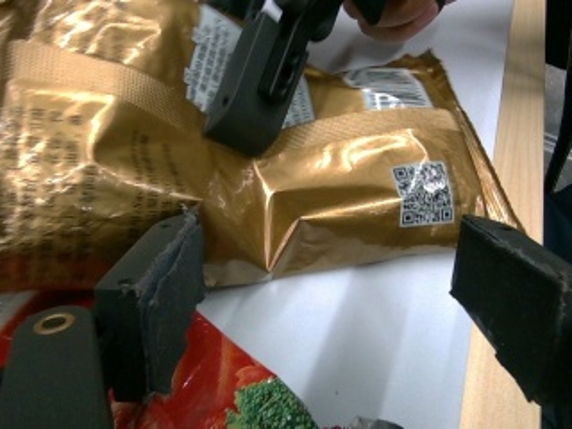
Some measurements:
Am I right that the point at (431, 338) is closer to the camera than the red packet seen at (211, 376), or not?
nope
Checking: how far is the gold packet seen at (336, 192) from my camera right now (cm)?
Approximately 12.8 centimeters.
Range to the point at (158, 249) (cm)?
Roughly 7.5 centimeters from the viewpoint.
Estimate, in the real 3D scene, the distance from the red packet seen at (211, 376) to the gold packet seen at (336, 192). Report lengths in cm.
About 6.8 centimeters.
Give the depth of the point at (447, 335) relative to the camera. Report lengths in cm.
Somewhere near 13.0 centimeters.
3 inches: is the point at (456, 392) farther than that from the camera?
yep
